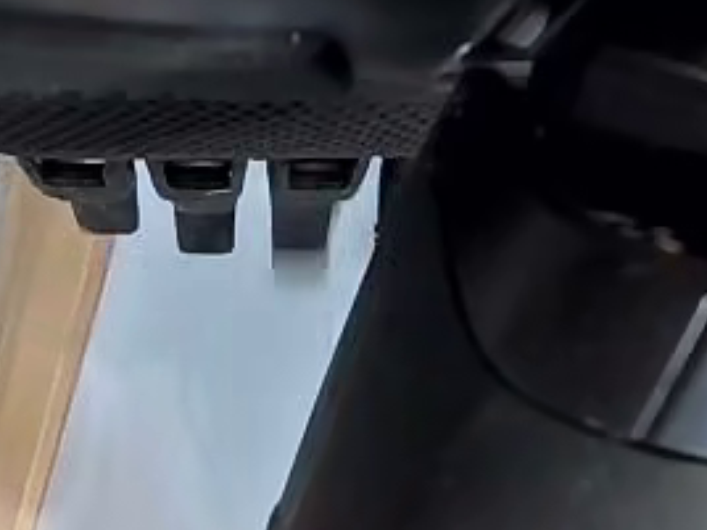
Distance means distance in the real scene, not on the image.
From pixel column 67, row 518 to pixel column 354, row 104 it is 44.3 cm.
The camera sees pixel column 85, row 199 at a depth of 13.0 cm.
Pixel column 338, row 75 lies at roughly 6.4 cm from the camera.
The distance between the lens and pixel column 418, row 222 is 6.9 cm.
